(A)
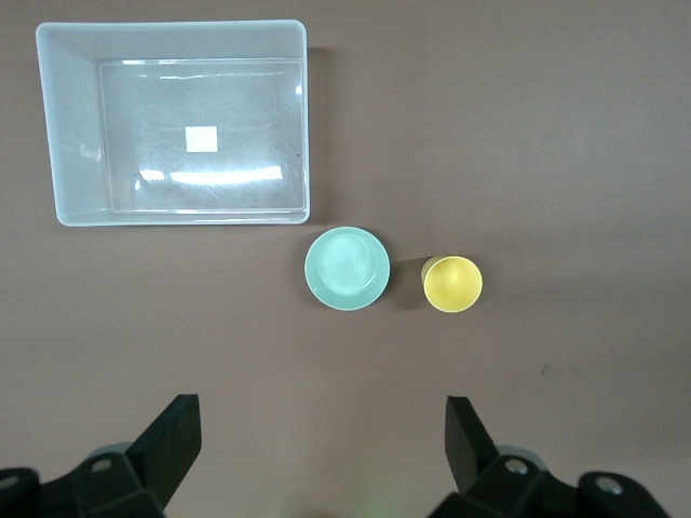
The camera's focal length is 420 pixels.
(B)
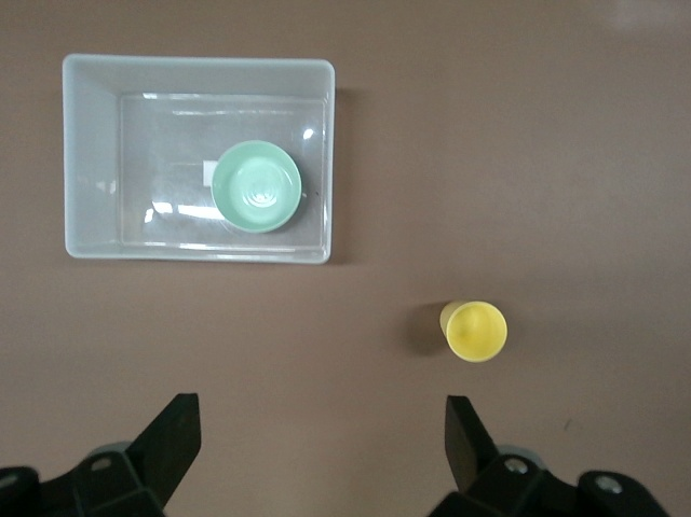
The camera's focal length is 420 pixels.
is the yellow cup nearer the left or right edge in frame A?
right
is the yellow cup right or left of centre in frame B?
right
